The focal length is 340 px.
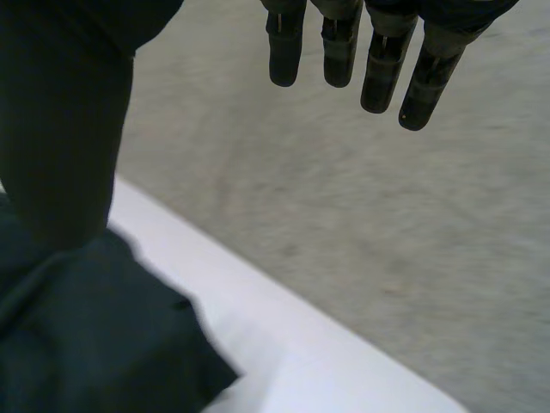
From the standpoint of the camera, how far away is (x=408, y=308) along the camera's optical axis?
0.627m

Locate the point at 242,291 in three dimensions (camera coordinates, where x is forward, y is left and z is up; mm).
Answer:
(607, 52, -157)

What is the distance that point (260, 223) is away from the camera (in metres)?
0.684

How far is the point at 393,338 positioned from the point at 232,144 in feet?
1.604

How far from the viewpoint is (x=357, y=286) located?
0.648 metres

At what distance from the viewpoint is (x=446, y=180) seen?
22.77 inches

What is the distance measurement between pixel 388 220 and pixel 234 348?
34.6 centimetres

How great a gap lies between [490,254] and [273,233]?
38.5cm

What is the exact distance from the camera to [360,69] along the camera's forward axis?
1.953 ft

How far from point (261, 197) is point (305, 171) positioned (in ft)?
0.334

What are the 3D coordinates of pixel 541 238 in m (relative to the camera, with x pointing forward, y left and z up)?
(0.547, -0.441, -0.057)

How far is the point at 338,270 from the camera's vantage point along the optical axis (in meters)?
0.654

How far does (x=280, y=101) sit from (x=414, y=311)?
46.5 cm

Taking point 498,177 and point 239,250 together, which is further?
point 239,250

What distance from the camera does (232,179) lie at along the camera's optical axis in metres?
0.688

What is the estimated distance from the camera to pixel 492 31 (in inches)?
20.83

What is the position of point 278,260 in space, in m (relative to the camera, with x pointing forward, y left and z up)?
(0.683, -0.012, -0.114)

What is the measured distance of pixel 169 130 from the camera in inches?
28.00

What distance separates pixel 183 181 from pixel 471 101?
1.814ft
